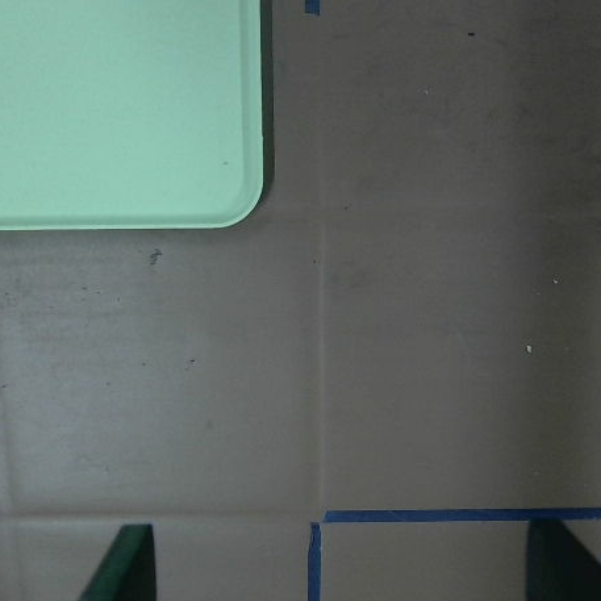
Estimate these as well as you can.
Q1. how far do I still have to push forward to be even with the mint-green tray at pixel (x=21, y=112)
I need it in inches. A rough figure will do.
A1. About 11 in.

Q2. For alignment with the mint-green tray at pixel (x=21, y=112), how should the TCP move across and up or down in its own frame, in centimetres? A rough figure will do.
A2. The gripper should go 20 cm left and 17 cm up.

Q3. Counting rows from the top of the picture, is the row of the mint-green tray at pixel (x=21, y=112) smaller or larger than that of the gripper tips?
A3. The row number is smaller for the mint-green tray at pixel (x=21, y=112).

